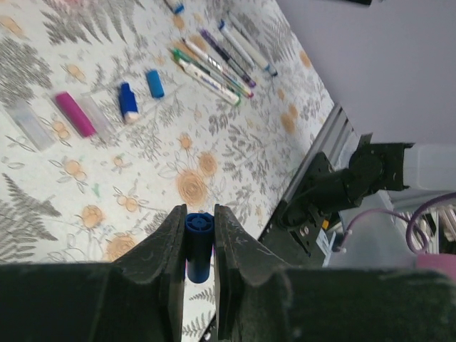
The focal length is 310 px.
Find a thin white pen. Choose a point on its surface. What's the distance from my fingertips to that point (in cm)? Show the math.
Where the fingertips would meet: at (203, 212), depth ≈ 14.9 cm
Thin white pen: at (224, 30), depth ≈ 46.1 cm
Ahead = object depth - fingertip depth = 46.1 - 14.9 = 31.2 cm
Right of the fingertips ≈ 2.7 cm
Down from the fingertips ≈ -23.6 cm
Total distance = √(ahead² + right² + down²) = √(31.2² + 2.7² + (-23.6)²) = 39.2 cm
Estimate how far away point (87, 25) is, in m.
0.305
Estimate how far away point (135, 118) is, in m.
0.301
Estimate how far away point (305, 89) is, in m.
0.611
